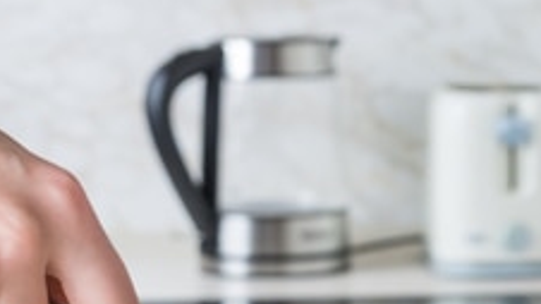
Q1. depth of the electric kettle at (x=259, y=154)
A1. 3.26 metres

Q2. Is the spot at pixel (x=44, y=13) more distant from the camera than 5 metres?
A2. No

Q3. How far does the camera sit from the spot at pixel (x=283, y=144)?
A3. 3.25 metres

Q4. camera to the spot at pixel (x=477, y=10) distance pls
A4. 3.27 metres

